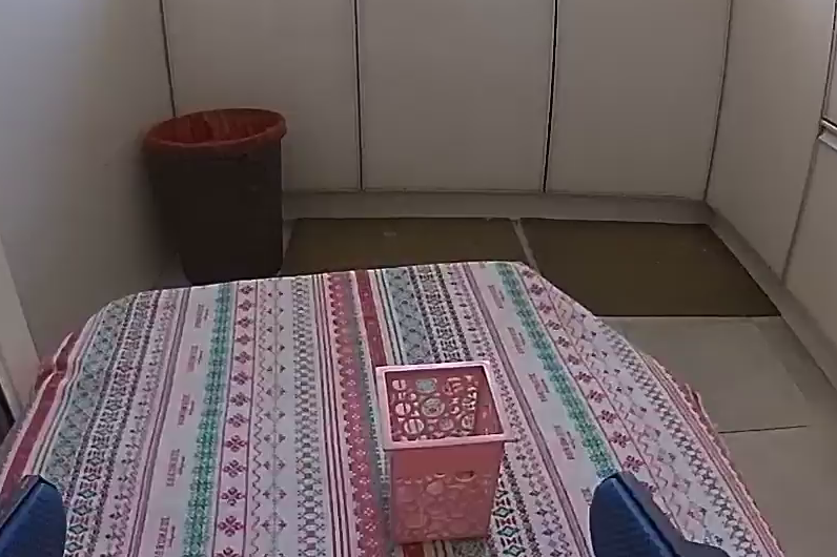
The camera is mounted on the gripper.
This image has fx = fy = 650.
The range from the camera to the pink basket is 44.2 cm.
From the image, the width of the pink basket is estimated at 6.9 cm.
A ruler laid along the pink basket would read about 11.7 cm.
